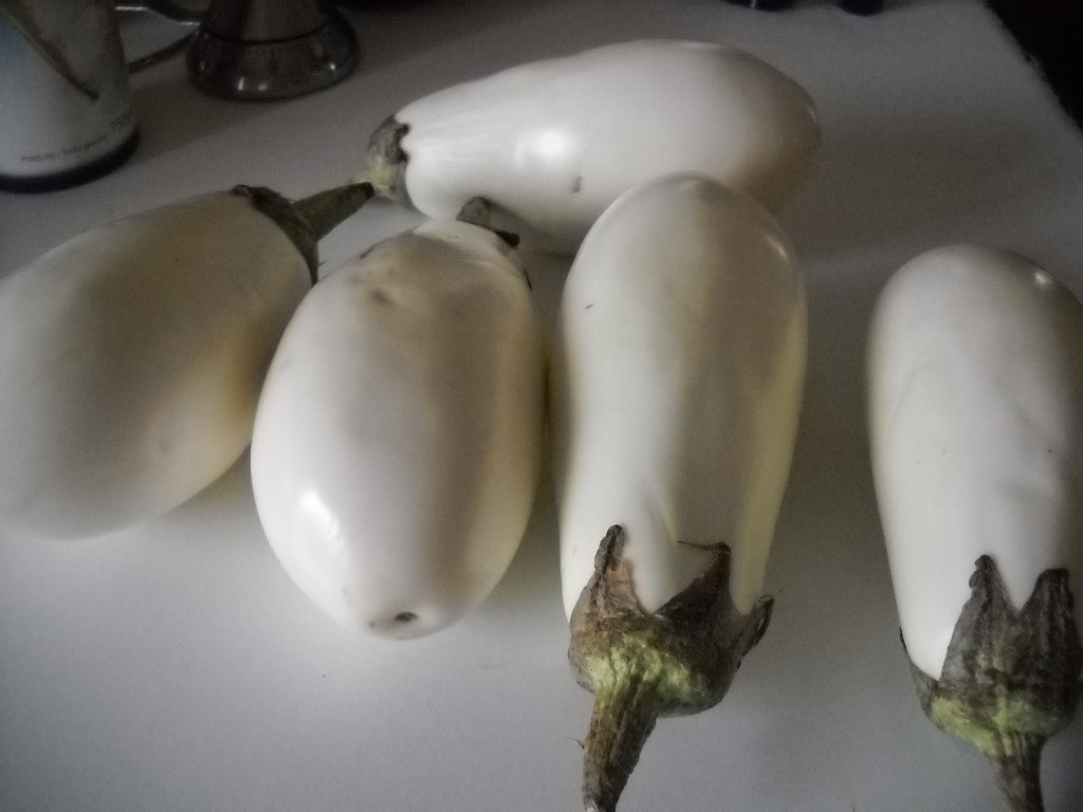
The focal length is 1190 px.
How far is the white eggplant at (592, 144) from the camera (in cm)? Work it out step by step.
Edges: (376, 190), (815, 107)
Physical span ≈ 17.4 cm
Apparent span = √((815 - 376)² + (190 - 107)²) = 447 px
Depth = focal length · physical span / apparent span = 1190 · 17.4 / 447 = 46.3 cm
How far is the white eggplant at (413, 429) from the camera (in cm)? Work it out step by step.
Edges: (403, 232), (400, 639)
Physical span ≈ 12.3 cm
Apparent span = √((403 - 400)² + (639 - 232)²) = 407 px
Depth = focal length · physical span / apparent span = 1190 · 12.3 / 407 = 36.0 cm
